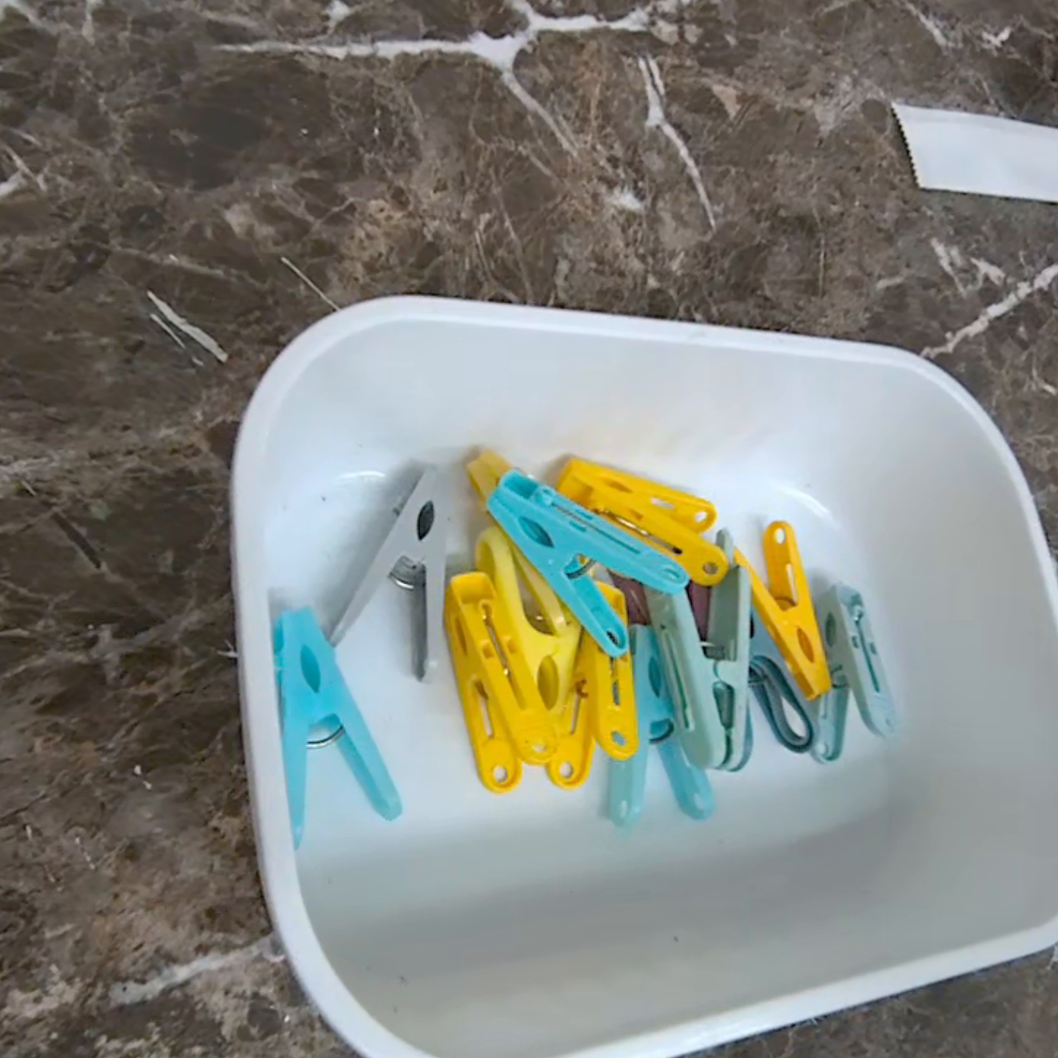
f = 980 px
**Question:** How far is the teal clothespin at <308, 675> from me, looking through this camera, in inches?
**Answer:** About 9.9 inches from the camera.

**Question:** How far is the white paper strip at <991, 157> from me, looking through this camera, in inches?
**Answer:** About 18.1 inches from the camera.

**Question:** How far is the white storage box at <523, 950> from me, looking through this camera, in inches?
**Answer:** About 10.3 inches from the camera.

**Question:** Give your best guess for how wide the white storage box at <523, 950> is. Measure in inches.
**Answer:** Something like 6.4 inches.

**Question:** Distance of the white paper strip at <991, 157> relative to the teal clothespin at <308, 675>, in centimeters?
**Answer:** ~41.1 centimeters

